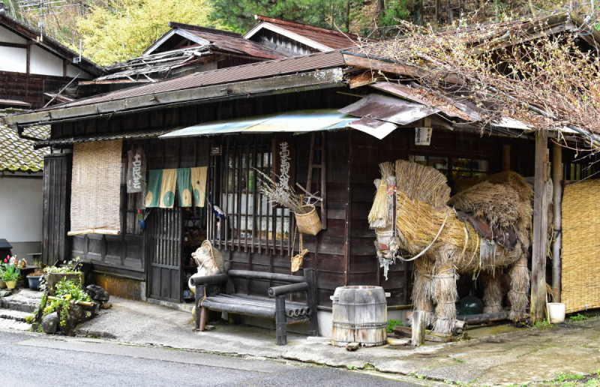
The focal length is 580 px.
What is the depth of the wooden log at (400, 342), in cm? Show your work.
Edges: (386, 341), (411, 342)
Actual size ≈ 35.5 cm
Size in the image = sqrt((411 - 386)^2 + (342 - 341)^2) = 25 px
Distance from the camera = focal length * actual size / size in the image = 580 * 35.5 / 25 = 823.6 cm
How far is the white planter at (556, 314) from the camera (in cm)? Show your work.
Edges: (556, 302), (556, 323)
Actual size ≈ 34.9 cm
Size in the image = 323 - 302 = 21 px
Distance from the camera = focal length * actual size / size in the image = 580 * 34.9 / 21 = 963.9 cm
